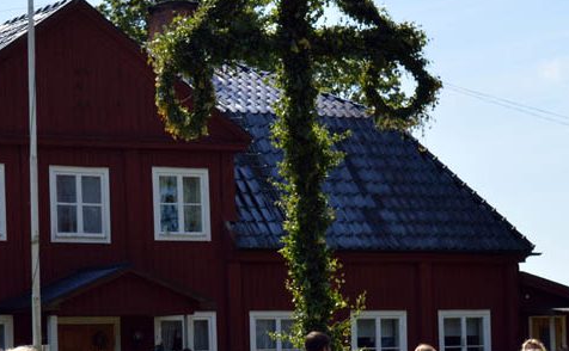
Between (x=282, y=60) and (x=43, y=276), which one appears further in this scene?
(x=43, y=276)

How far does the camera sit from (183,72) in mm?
20956

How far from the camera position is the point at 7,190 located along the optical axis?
30.9m

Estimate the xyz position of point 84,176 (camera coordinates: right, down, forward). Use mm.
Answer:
(-3567, 8, 31877)

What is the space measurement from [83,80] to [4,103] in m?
1.69

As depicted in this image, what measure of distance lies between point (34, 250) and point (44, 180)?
458 cm

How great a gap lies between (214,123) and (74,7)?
3.42m

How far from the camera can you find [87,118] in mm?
31827

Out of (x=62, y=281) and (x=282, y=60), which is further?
(x=62, y=281)

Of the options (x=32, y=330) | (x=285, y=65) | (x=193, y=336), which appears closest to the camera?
(x=285, y=65)

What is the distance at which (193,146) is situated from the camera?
32983 millimetres

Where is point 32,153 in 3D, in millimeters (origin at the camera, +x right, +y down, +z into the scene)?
(-3875, -344, 27511)

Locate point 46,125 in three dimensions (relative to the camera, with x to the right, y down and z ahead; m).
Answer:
(-4.18, -0.87, 31.36)

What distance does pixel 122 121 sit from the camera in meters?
32.2

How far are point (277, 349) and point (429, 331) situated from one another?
11.9 ft

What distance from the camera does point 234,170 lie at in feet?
113

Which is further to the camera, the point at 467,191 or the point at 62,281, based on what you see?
the point at 467,191

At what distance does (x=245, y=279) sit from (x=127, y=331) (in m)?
3.00

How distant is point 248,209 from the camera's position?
34146 mm

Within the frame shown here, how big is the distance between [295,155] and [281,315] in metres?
14.6

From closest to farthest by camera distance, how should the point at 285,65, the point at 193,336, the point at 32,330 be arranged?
the point at 285,65, the point at 32,330, the point at 193,336

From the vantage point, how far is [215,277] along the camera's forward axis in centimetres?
3336

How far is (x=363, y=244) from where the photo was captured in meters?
35.1
